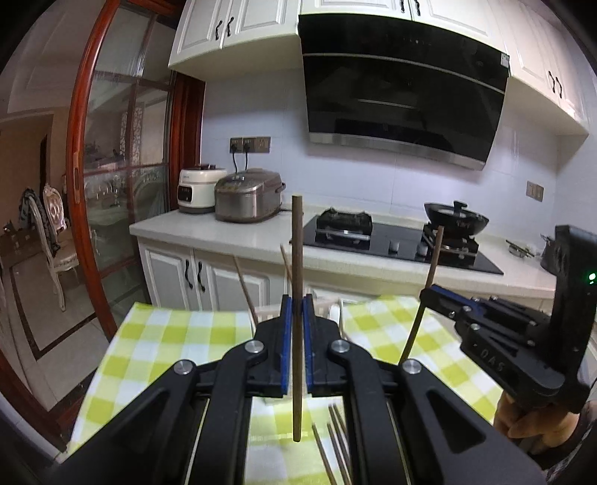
(1) How far apart are the pale countertop at x=231, y=232 and pixel x=323, y=190 in real space, point to point? A rough figure will do.
Solution: The straight-line distance between the pale countertop at x=231, y=232 and pixel x=323, y=190 is 57 centimetres.
(2) Depth check: which is nearer the camera, the black wok at x=457, y=220 or the green checked cloth at x=163, y=335?
Solution: Looking at the black wok at x=457, y=220 and the green checked cloth at x=163, y=335, what sits nearer the lens is the green checked cloth.
(3) How far back from the lens is pixel x=179, y=118? A rough figure will do.
Solution: Pixel x=179, y=118 lies at roughly 115 centimetres from the camera.
(4) whether pixel x=248, y=148 is farther from the viewer than the pale countertop at x=231, y=232
Return a boolean.
Solution: true
(5) Along the viewing direction, how far away is the black range hood at x=403, y=100? A rough figure will do.
Solution: The black range hood at x=403, y=100 lies at roughly 75 centimetres from the camera.
(6) Roughly how far is the black wok at x=457, y=220 from the black range hood at x=403, y=100 in the actual scene? A rough figure will do.
Solution: The direct distance between the black wok at x=457, y=220 and the black range hood at x=403, y=100 works out to 54 centimetres.
